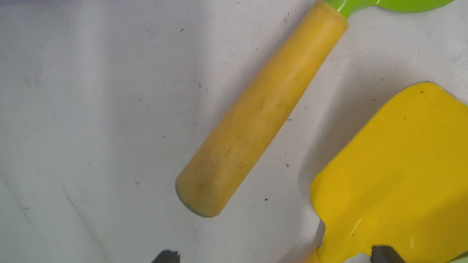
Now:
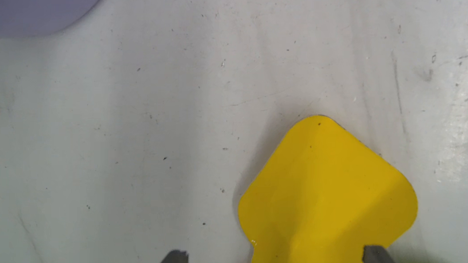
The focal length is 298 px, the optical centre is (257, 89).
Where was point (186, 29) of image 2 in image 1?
out of view
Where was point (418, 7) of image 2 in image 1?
out of view
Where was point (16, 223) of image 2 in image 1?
[61, 199]
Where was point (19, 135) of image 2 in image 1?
[52, 110]
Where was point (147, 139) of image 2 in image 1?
[196, 111]
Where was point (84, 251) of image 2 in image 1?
[135, 226]
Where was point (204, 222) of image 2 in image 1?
[265, 198]
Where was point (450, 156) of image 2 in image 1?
out of view
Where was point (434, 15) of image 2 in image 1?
out of view
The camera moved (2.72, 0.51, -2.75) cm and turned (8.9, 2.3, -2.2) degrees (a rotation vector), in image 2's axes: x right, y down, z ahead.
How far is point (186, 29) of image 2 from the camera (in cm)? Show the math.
In image 1: out of view, so can't triangulate
Depth by eye: about 16.7 cm
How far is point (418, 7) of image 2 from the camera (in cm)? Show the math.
In image 1: out of view, so can't triangulate
Depth by eye: about 14.4 cm
